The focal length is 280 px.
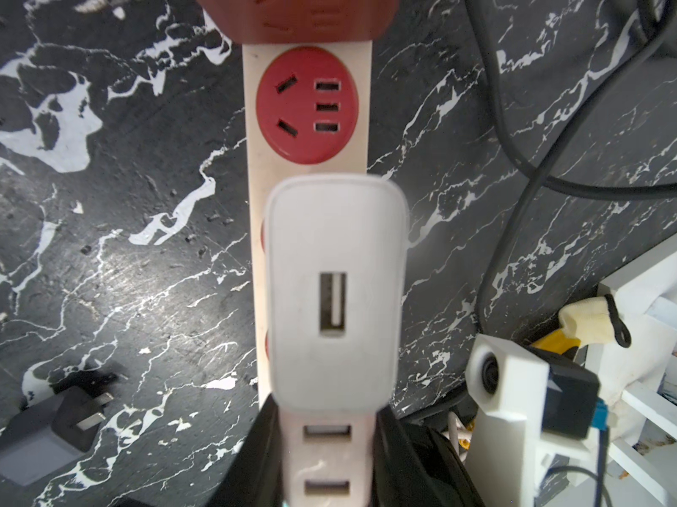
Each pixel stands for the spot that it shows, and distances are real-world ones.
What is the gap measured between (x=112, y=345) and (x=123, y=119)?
0.389 feet

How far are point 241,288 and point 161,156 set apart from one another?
3.15 inches

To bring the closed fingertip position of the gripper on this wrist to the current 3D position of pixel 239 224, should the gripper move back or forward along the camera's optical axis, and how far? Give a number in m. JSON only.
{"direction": "forward", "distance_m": 0.062}

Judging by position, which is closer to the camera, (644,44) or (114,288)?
(114,288)

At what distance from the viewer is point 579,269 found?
291 mm

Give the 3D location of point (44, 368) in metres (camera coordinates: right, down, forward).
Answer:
(-0.164, 0.060, 0.153)

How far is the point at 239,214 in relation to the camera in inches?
6.13

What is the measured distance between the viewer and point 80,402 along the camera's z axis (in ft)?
0.525

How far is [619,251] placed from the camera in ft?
0.990

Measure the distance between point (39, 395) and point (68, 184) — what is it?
0.399ft

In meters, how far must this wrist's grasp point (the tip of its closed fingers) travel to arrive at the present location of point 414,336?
0.165

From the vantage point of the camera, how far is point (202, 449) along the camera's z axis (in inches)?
8.49

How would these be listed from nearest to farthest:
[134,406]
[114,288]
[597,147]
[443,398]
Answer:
1. [114,288]
2. [134,406]
3. [597,147]
4. [443,398]

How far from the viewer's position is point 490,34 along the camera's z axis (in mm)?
164

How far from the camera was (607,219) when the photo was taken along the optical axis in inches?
10.78

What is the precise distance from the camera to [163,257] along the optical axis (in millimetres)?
151

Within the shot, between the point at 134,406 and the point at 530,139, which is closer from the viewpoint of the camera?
the point at 134,406

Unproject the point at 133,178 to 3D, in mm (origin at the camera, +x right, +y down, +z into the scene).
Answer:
(-99, -34, 132)

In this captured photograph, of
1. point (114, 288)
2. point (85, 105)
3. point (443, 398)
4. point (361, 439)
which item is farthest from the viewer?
point (443, 398)

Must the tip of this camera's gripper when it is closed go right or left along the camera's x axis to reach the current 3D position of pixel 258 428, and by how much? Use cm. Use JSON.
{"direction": "left", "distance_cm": 1.7}

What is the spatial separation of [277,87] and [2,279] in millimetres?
161

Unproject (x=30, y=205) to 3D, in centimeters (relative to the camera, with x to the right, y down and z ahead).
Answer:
(-14.0, -2.0, 12.3)

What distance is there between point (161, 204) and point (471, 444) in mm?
202

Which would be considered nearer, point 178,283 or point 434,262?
point 178,283

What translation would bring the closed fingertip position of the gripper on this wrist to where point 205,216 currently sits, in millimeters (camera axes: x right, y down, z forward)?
(-69, -67, 54)

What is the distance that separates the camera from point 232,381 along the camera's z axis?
0.200 meters

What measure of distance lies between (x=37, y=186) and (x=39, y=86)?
39 mm
